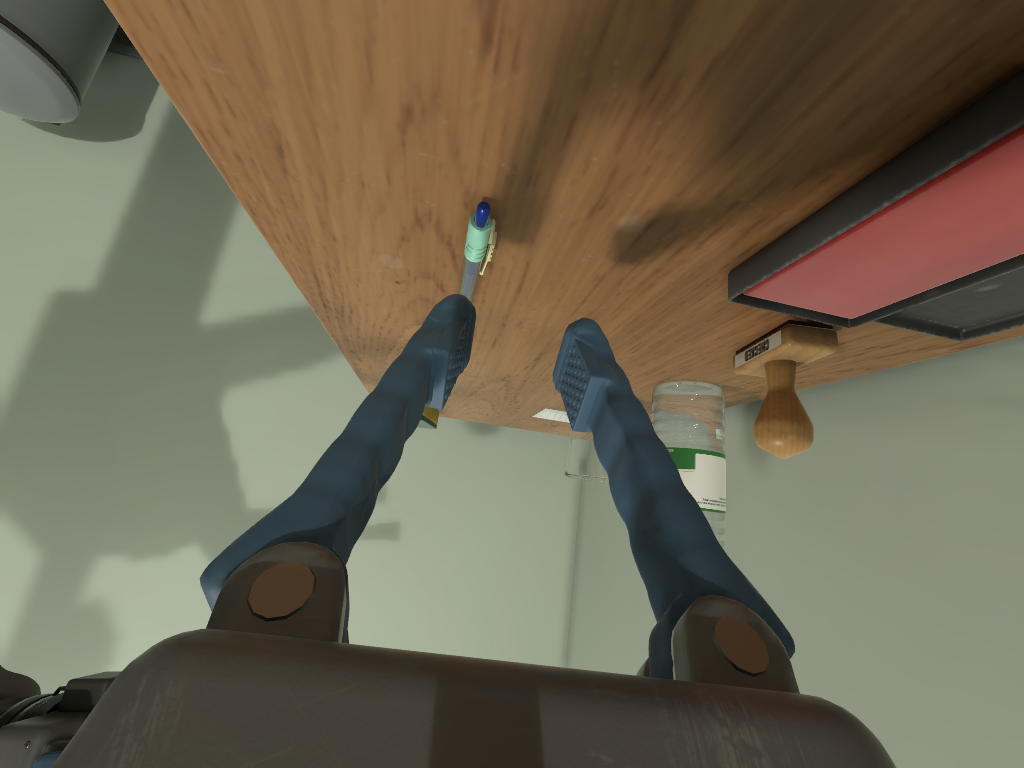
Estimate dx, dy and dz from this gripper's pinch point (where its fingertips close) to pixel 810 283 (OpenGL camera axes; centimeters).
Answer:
(12.8, 2.6, -0.4)

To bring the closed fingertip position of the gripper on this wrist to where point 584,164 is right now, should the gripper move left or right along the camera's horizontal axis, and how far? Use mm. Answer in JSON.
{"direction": "right", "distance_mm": 25}

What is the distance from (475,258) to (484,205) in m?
0.035

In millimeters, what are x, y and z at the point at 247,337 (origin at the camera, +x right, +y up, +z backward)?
(-532, 94, -833)

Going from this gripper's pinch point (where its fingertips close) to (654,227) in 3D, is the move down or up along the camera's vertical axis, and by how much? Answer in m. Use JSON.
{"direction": "up", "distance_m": 0.050}

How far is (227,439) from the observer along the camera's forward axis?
0.785 m

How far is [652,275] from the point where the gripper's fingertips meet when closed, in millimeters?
91

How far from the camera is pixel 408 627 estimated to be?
0.774m

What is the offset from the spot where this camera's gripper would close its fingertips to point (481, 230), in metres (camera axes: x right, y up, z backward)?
(-0.015, 0.050, -0.006)

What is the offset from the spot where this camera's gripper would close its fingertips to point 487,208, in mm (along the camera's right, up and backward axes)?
(-12, 56, 4)

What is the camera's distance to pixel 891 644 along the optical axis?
280mm

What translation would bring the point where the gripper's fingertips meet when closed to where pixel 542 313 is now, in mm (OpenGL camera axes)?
(19, 30, -102)

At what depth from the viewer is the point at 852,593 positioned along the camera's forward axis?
310 millimetres

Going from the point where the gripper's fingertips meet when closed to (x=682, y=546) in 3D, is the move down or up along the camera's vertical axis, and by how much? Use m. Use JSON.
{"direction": "down", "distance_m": 0.053}

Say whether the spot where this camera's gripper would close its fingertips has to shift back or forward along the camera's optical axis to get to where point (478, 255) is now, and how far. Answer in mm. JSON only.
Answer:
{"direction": "forward", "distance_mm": 25}

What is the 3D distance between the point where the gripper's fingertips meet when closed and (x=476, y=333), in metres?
0.158

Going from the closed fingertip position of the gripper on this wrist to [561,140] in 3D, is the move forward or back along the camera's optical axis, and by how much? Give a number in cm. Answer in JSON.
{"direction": "back", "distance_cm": 3.4}

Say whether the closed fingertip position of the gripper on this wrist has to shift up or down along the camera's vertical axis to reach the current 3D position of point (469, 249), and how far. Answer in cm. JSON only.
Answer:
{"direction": "up", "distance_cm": 4.7}
